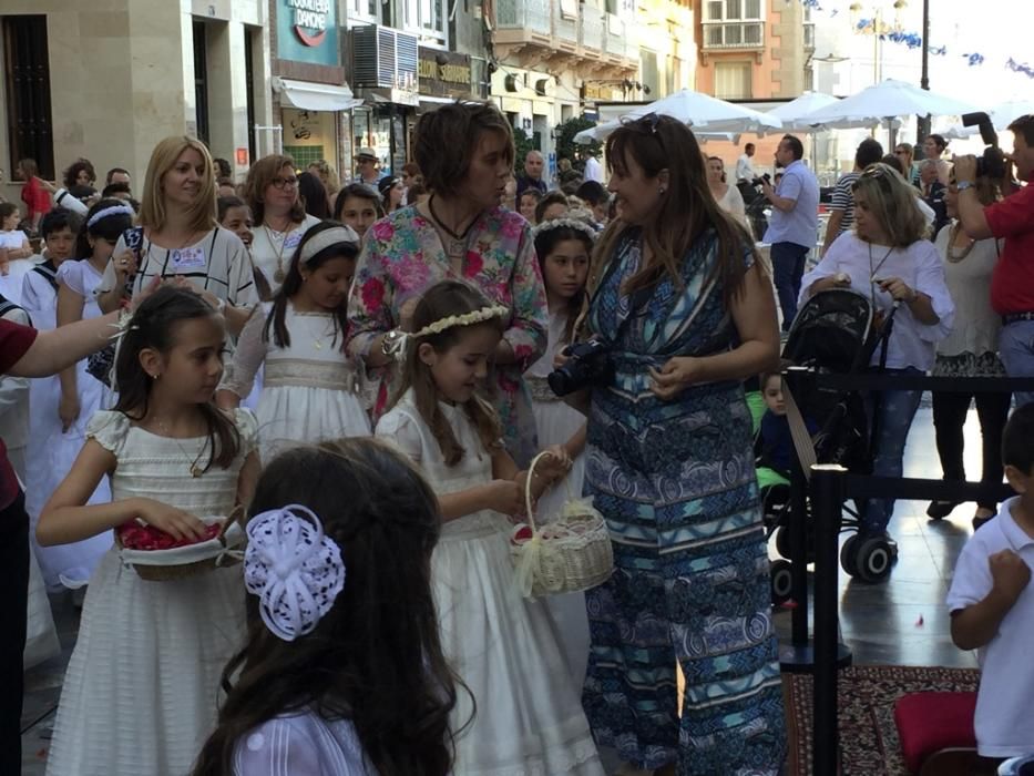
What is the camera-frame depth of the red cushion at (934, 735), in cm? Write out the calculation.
Edge pixels: (920, 691), (919, 775)
True span parallel to the image plane ≈ 25.5 cm
Span in pixels = √((920 − 919)² + (775 − 691)²) = 84 px
Focal length ≈ 1520 px
Depth = focal length × true span / span in pixels = 1520 × 25.5 / 84 = 461.4 cm
